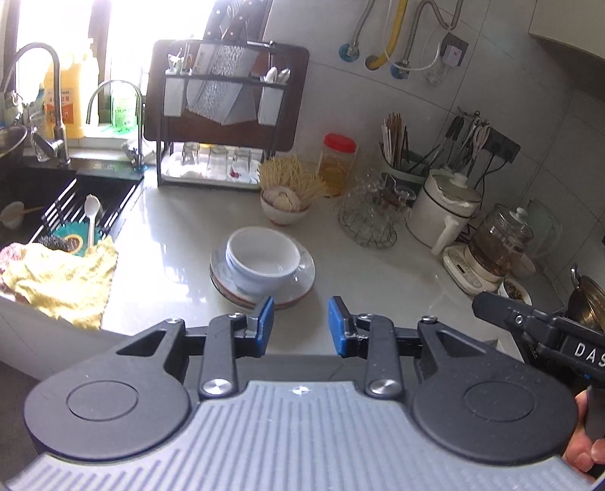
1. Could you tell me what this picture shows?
A gripper with two blue-tipped fingers faces a cluttered kitchen counter with dishes, utensils and appliances, next to a dark sink.
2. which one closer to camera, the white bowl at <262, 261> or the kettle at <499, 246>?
I'd say the white bowl.
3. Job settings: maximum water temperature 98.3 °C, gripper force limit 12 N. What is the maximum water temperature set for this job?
98.3 °C
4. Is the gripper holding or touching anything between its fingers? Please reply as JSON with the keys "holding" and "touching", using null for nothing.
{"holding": null, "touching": null}
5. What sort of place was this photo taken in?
It was taken in a kitchen.
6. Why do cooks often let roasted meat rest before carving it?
Resting helps the meat keep more of its juices when it is cut.
